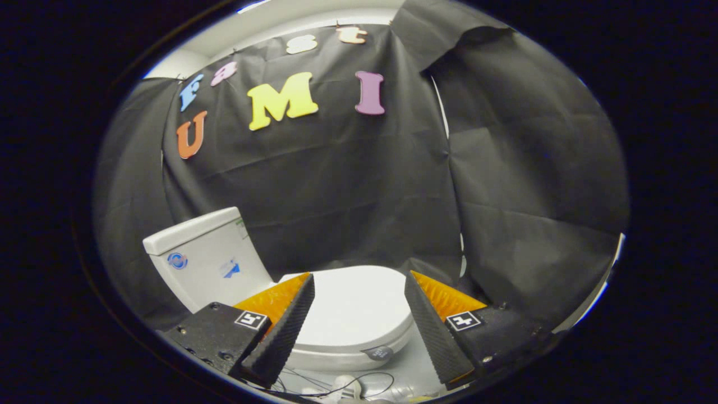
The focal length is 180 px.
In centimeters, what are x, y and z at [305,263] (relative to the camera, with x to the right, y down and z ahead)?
(-38.3, 44.6, 109.0)

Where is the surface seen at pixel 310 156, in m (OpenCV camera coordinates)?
(-0.281, -0.289, 0.887)

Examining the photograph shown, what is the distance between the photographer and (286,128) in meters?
0.818

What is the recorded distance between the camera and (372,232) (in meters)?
1.067

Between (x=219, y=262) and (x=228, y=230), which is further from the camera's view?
(x=228, y=230)

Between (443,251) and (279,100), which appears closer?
(279,100)

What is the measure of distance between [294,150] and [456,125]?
82.9cm

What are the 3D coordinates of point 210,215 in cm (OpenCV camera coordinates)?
(-43.1, 3.6, 36.4)

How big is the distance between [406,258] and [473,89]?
1166 millimetres

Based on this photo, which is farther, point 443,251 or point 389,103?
point 443,251

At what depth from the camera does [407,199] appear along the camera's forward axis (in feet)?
3.300

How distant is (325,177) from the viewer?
93.4cm

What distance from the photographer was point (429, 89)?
2.284 ft

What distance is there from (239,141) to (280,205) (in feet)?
1.682

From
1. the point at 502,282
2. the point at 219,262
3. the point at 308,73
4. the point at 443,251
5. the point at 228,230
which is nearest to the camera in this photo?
the point at 219,262

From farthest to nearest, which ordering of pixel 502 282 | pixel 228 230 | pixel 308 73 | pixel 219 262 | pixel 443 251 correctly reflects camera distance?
1. pixel 443 251
2. pixel 308 73
3. pixel 502 282
4. pixel 228 230
5. pixel 219 262

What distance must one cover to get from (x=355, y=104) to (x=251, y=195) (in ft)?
2.712

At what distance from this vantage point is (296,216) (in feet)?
3.231

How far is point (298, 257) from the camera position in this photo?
42.10 inches

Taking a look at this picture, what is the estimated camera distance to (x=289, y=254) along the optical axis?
1054mm

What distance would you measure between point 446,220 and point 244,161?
1.232 metres

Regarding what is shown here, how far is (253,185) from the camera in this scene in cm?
89.2

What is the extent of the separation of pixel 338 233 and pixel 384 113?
822 mm
